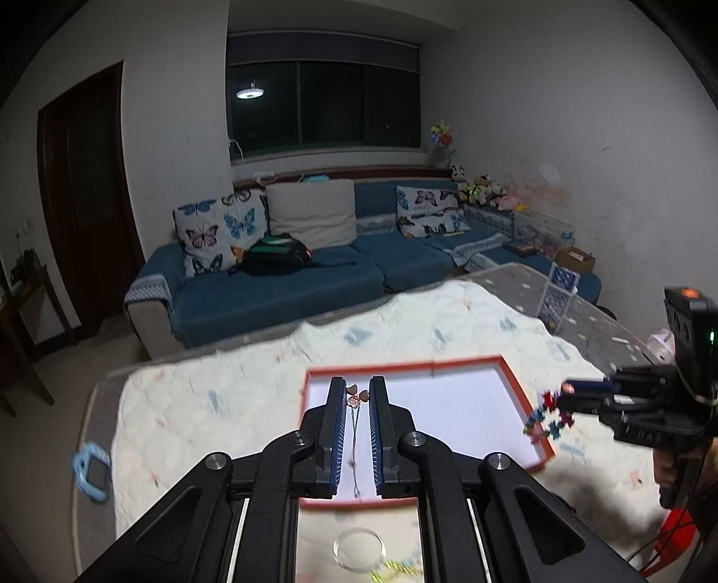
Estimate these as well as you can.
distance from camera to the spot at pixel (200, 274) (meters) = 1.48
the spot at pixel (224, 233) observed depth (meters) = 1.51
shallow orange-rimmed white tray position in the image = (507, 372)
